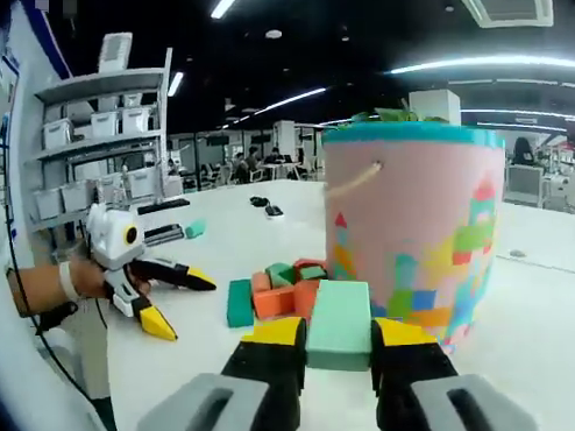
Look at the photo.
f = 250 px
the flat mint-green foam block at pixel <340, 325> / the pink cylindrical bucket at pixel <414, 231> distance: 9 cm
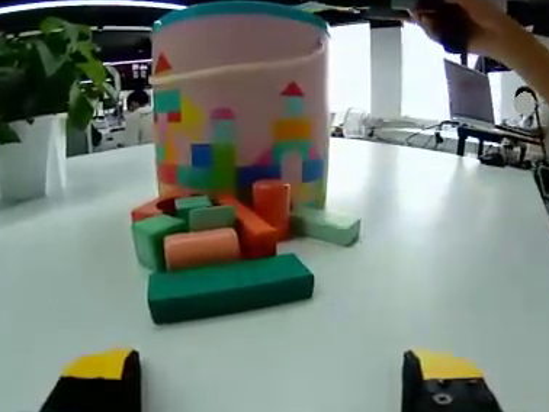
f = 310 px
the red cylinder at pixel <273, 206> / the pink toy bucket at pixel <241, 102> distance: 9 cm
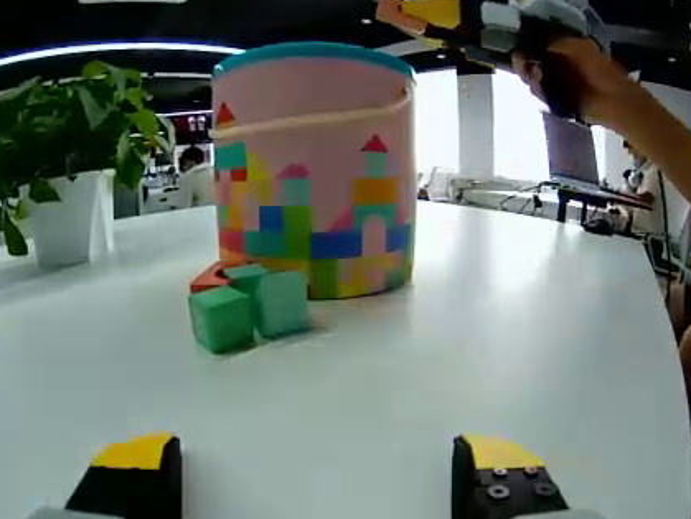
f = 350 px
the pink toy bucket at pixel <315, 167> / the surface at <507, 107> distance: 437 cm
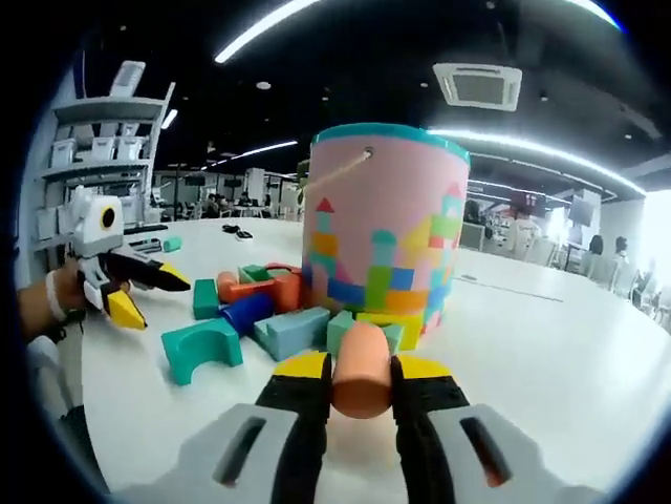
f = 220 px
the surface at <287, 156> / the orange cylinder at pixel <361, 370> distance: 605 cm
